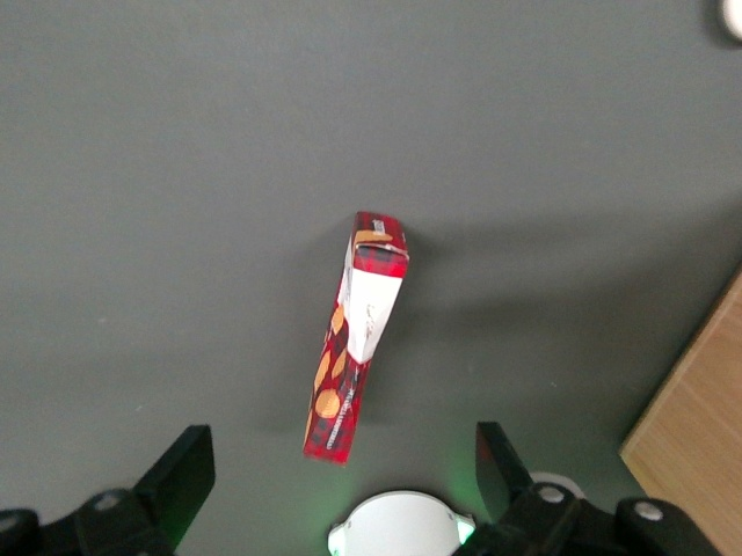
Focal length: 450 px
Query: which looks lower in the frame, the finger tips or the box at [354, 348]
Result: the finger tips
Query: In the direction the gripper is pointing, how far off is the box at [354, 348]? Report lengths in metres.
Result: 0.176
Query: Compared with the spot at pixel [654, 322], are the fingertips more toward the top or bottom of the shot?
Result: bottom
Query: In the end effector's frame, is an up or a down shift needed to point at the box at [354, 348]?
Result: down
